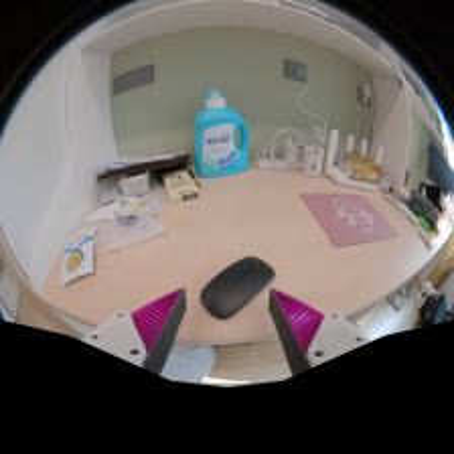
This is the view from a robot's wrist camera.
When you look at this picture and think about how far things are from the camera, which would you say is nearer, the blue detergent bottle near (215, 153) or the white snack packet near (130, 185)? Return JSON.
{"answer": "white snack packet"}
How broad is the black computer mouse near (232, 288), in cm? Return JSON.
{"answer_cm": 5.1}
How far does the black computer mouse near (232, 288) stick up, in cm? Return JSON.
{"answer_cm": 2.4}
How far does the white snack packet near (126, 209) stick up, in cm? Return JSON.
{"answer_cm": 4.8}
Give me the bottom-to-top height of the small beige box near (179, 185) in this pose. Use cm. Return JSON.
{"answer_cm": 3.4}
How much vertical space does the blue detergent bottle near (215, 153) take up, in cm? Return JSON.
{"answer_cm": 25.0}
